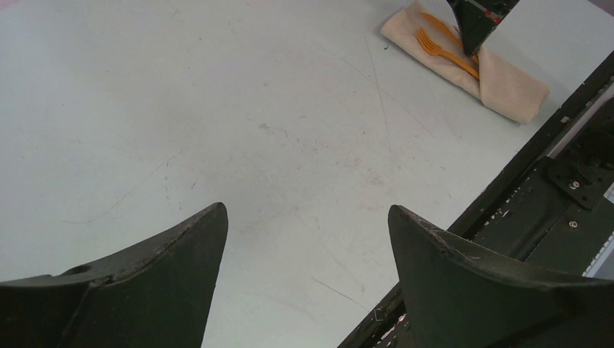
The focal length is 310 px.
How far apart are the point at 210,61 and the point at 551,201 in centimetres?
52.2

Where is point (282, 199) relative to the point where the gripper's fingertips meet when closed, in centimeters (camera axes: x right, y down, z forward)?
(-3.2, 1.2, 25.1)

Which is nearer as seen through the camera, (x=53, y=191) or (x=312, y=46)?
(x=53, y=191)

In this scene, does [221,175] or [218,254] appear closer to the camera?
[218,254]

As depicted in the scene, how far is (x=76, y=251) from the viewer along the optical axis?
1.202ft

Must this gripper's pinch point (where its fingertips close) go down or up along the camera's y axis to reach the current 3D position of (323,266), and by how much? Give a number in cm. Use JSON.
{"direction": "down", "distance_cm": 9.1}

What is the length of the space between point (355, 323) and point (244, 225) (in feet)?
0.572

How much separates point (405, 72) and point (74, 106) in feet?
1.592

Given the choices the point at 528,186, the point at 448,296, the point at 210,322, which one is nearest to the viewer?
the point at 448,296

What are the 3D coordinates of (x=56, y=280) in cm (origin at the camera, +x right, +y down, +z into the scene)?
(-4.9, 2.0, 6.0)

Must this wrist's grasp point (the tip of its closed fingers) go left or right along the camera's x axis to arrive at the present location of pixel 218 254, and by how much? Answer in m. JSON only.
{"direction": "left", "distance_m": 0.039}

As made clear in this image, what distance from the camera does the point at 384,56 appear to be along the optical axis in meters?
0.490

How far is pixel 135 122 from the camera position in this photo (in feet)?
1.406

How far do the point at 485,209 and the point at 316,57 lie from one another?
0.326m

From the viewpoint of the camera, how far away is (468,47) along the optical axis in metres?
0.447

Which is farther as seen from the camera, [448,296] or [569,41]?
[569,41]

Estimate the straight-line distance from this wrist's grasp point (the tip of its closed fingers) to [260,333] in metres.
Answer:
0.256

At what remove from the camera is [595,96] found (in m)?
0.483

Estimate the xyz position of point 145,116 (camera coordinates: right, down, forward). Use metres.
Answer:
(-0.229, -0.083, 0.433)

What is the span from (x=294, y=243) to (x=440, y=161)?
230 mm

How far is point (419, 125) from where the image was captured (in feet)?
1.469

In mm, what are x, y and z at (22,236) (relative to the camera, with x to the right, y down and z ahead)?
(-342, 73, 369)

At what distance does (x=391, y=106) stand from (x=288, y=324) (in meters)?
0.323

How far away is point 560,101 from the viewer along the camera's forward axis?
1.557ft

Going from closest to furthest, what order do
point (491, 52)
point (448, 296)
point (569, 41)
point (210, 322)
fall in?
point (448, 296) → point (210, 322) → point (491, 52) → point (569, 41)

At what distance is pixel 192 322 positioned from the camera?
108 mm

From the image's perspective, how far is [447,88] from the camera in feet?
1.553
